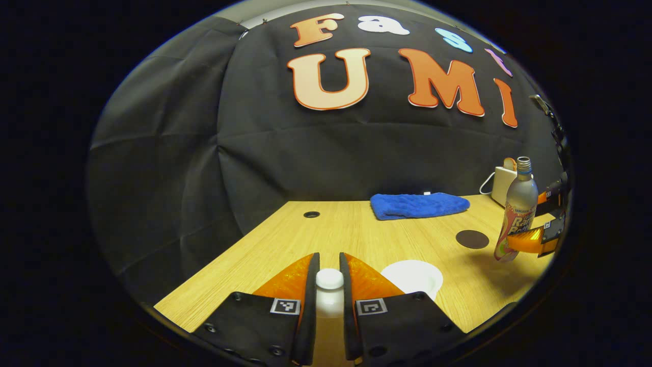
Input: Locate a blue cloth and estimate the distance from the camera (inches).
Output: x=417, y=205, 18.6 inches
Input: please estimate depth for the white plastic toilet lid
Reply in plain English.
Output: This photo doesn't show any white plastic toilet lid.
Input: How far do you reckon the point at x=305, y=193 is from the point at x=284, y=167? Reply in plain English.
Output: About 5.7 inches.
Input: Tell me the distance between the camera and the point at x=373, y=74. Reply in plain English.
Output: I'd estimate 17.6 inches.
